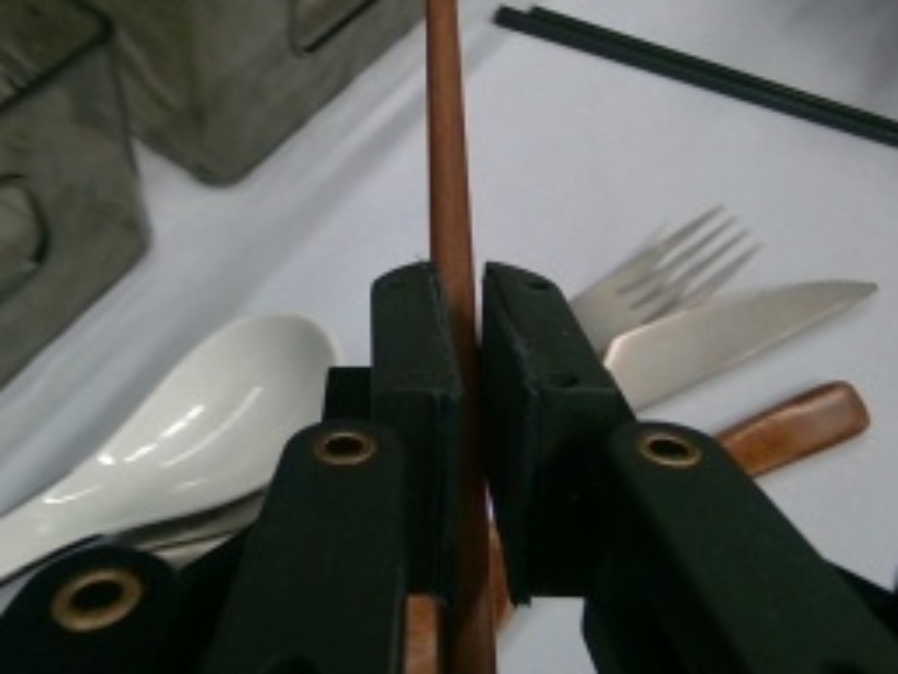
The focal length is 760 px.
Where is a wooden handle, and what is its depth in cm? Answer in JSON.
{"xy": [819, 417], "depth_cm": 20.8}
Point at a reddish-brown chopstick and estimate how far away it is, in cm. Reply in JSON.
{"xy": [466, 626], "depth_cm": 7.6}
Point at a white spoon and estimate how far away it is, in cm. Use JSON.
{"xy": [193, 452], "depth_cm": 18.2}
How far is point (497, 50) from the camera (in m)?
0.29
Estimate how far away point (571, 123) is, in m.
0.27
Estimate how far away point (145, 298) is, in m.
0.21
